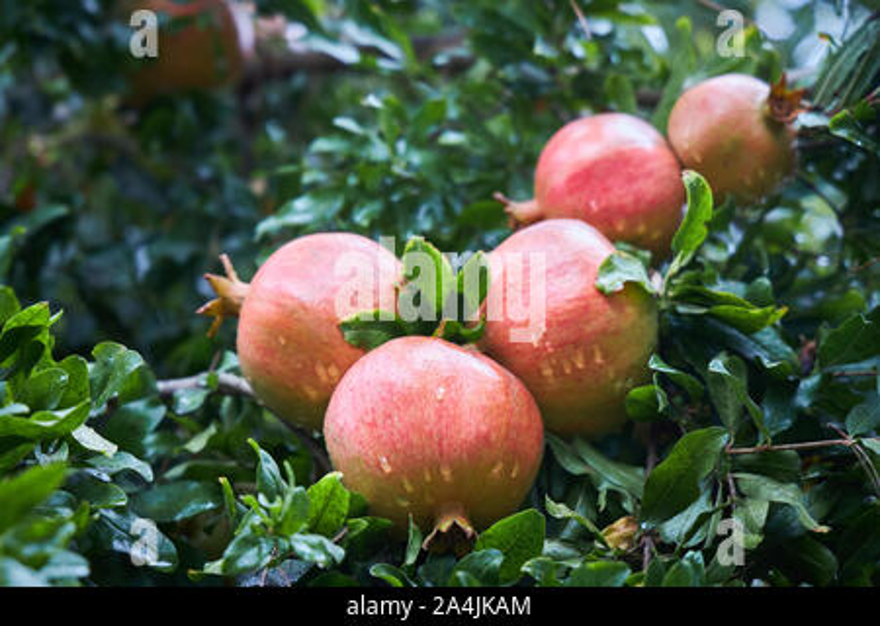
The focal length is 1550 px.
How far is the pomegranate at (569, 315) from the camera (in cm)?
57.2
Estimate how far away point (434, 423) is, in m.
0.54
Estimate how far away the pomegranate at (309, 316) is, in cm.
57.8
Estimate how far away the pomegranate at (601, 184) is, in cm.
62.3
